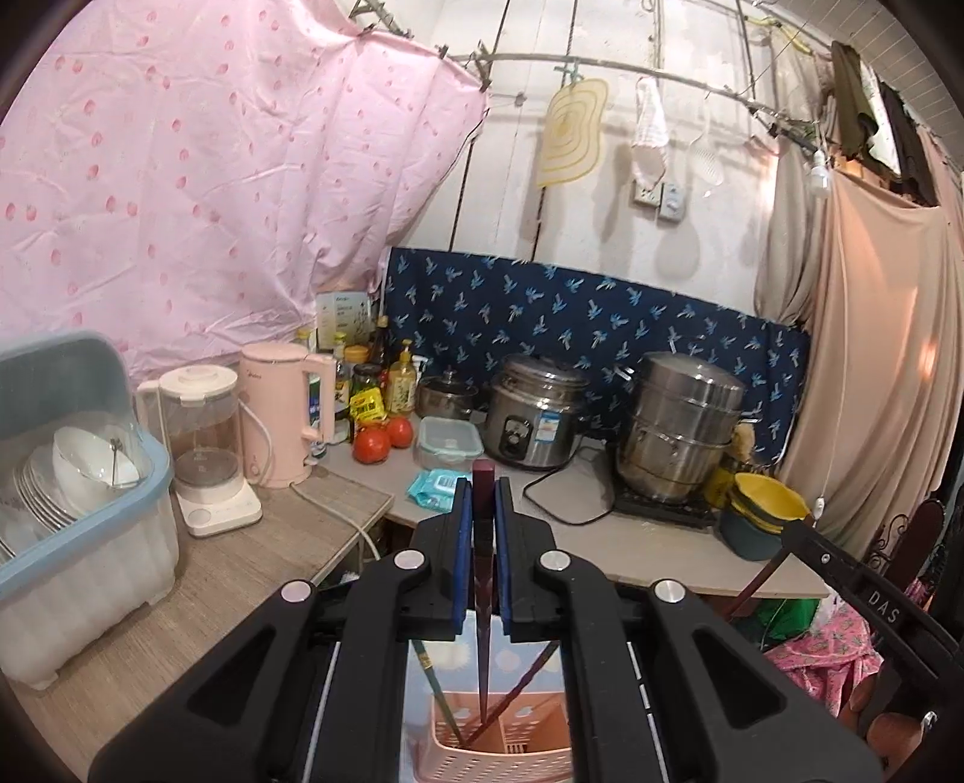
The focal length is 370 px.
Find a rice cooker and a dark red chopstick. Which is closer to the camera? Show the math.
Rice cooker: at (534, 410), depth ~ 86.9 cm
Dark red chopstick: at (482, 609), depth ~ 10.8 cm
Comparison: 10.8 < 86.9
Answer: dark red chopstick
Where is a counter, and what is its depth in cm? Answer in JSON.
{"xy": [633, 542], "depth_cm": 68.9}
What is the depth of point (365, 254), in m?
1.022
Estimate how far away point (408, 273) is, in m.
1.178
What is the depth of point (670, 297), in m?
0.985
